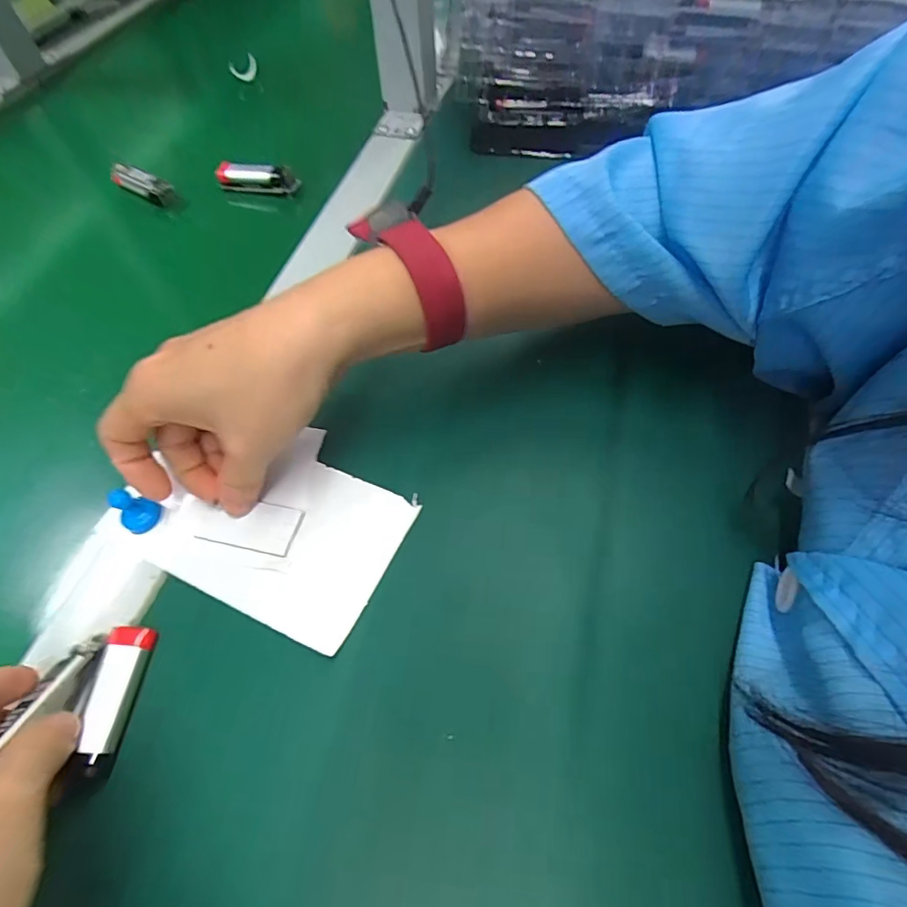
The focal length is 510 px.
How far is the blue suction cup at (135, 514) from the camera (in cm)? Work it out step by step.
Edge pixels: (107, 498), (160, 521)
Physical span ≈ 2.8 cm
Span in the image = √((160 - 107)² + (521 - 498)²) = 58 px
Distance from the camera = focal length × physical span / span in the image = 510 × 2.8 / 58 = 24.6 cm
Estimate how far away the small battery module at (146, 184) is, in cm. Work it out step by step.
Edge pixels: (111, 169), (173, 199)
Physical span ≈ 5.7 cm
Span in the image = √((173 - 111)² + (199 - 169)²) = 69 px
Distance from the camera = focal length × physical span / span in the image = 510 × 5.7 / 69 = 42.1 cm
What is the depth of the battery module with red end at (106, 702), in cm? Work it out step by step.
Edge pixels: (129, 626), (76, 779)
Physical span ≈ 6.7 cm
Span in the image = √((129 - 76)² + (779 - 626)²) = 162 px
Distance from the camera = focal length × physical span / span in the image = 510 × 6.7 / 162 = 21.1 cm
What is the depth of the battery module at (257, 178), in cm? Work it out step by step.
Edge pixels: (215, 175), (300, 183)
Physical span ≈ 6.9 cm
Span in the image = √((300 - 215)² + (183 - 175)²) = 85 px
Distance from the camera = focal length × physical span / span in the image = 510 × 6.9 / 85 = 41.4 cm
